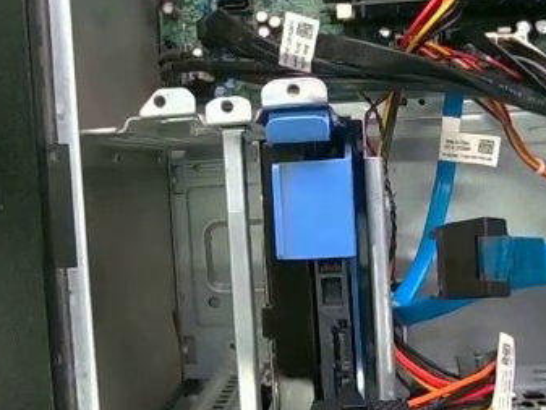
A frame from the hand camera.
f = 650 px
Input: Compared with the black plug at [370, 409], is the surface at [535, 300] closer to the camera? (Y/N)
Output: N
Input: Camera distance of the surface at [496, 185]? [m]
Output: 0.316 metres
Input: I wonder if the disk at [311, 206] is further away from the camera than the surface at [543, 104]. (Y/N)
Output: N
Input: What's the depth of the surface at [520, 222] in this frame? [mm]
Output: 315 millimetres
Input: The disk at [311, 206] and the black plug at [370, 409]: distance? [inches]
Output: 2.1 inches
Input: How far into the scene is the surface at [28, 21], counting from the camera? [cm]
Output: 16.2 centimetres
